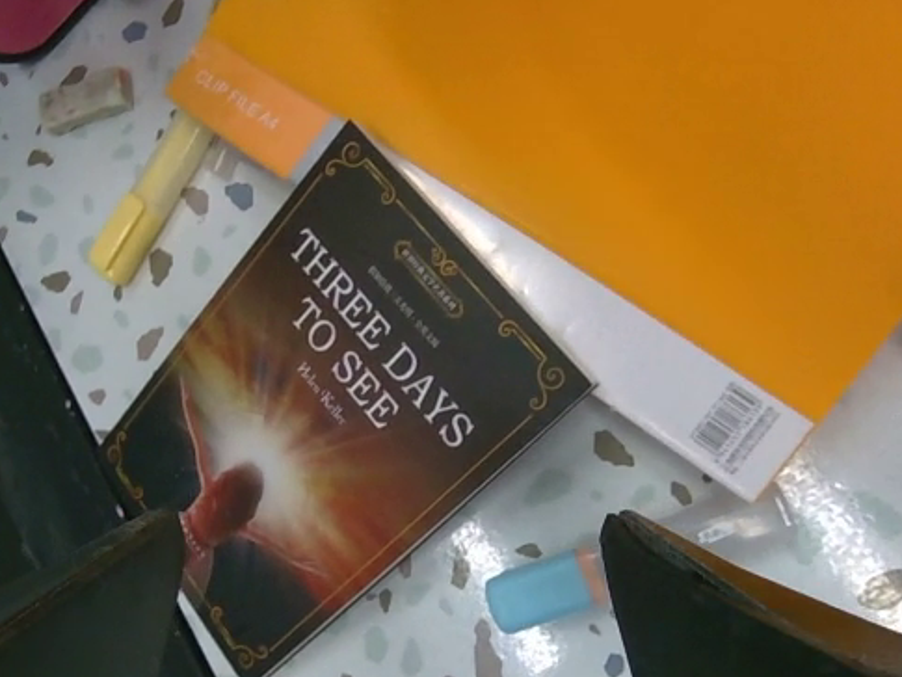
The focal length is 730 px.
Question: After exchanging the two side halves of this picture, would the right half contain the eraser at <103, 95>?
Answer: yes

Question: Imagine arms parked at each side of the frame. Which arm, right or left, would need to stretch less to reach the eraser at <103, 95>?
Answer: left

